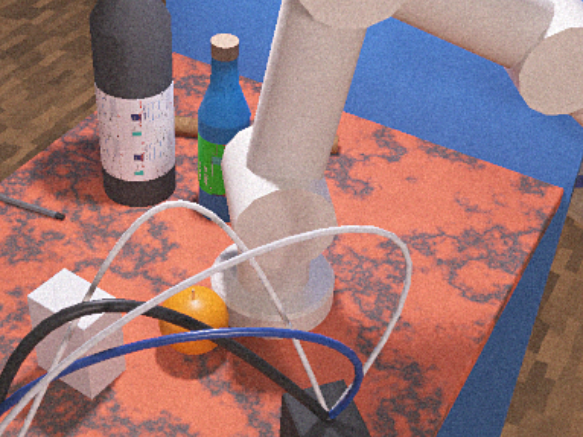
<question>Determine whether the spot at pixel (367, 221) is positioned farther from the camera than the spot at pixel (82, 334). True or false?</question>
<answer>true</answer>
<question>Please tell me whether the bottle @ (134, 84) or the spot at pixel (44, 431) is farther from the camera.</question>
<answer>The bottle @ (134, 84) is farther.</answer>
<question>How far would I have to move to get from the bottle @ (134, 84) to the spot at pixel (131, 119) in a straight line in inches?</question>
<answer>Just about 1.8in.</answer>
<question>Which is further off, the spot at pixel (79, 72) or the spot at pixel (131, 119)?</question>
<answer>That's the spot at pixel (79, 72).</answer>
<question>Calculate the distance from the spot at pixel (44, 431) to the spot at pixel (367, 221). Answer in inches.</question>
<answer>approx 18.1in</answer>
